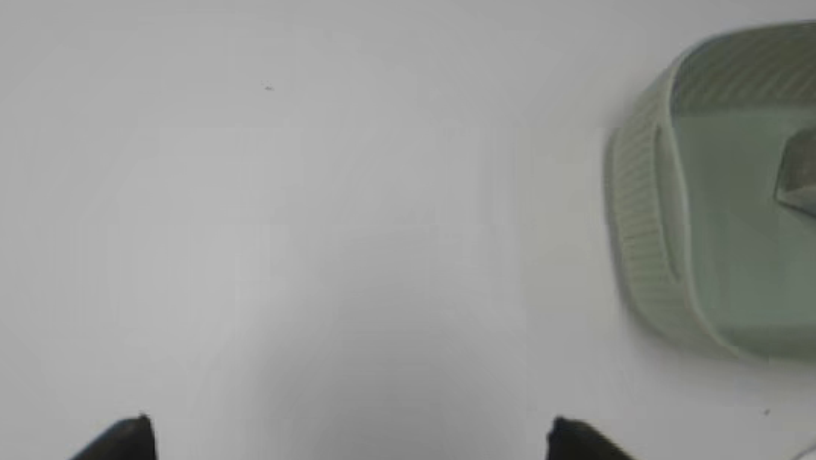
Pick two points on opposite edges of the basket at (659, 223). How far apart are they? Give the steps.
Physical span ≈ 14.6 cm
Opposite edges: (709, 40), (709, 354)
Span in the image = 354 - 40 = 314 px
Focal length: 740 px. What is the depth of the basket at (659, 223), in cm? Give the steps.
Depth = focal length · physical span / span in the image = 740 · 14.6 / 314 = 34.4 cm
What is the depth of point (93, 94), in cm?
39.8
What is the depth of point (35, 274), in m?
0.39
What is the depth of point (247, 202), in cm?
39.4
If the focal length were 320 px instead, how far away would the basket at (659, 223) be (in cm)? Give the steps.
Depth = focal length · physical span / span in the image = 320 · 14.6 / 314 = 14.9 cm
